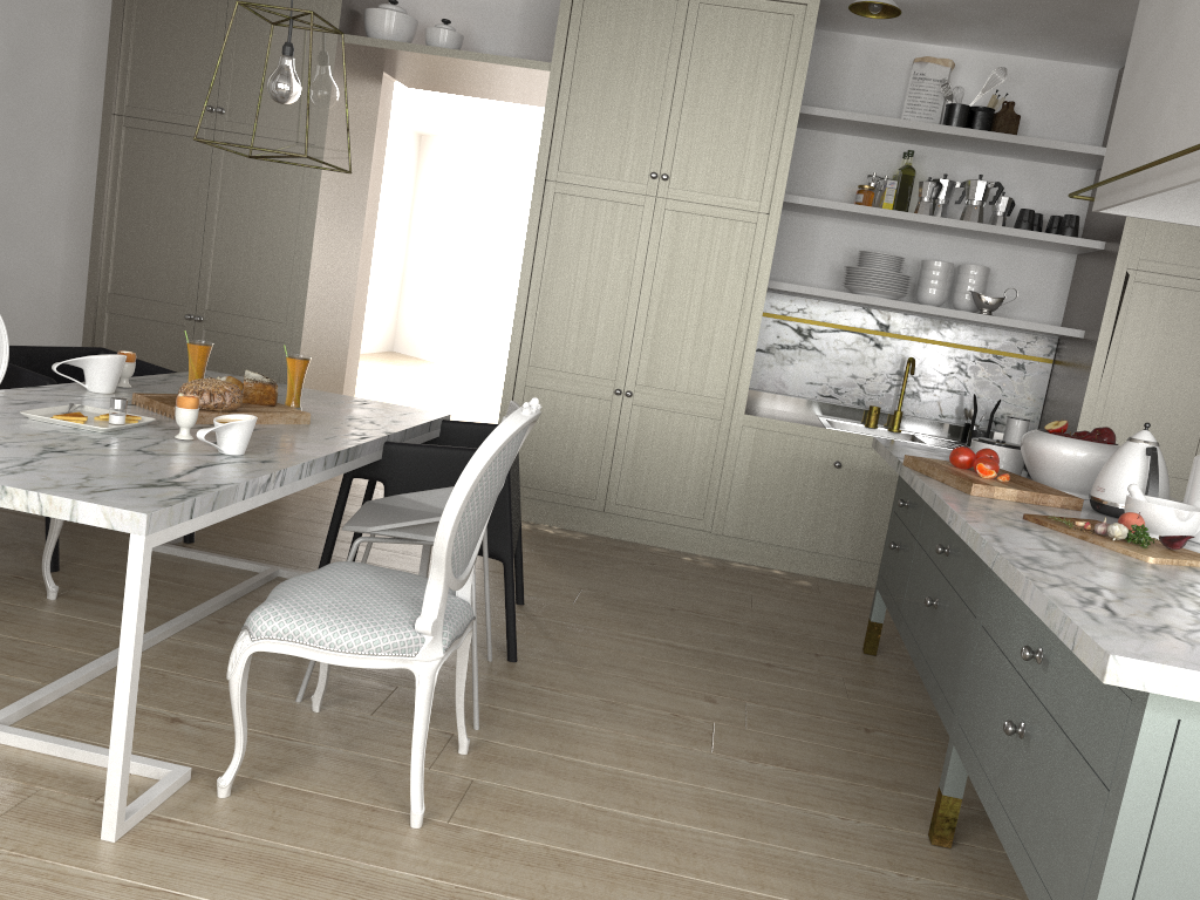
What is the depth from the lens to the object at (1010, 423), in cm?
458.9
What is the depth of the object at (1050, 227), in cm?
447.7
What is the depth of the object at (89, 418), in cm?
235.5
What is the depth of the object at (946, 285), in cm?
465.9
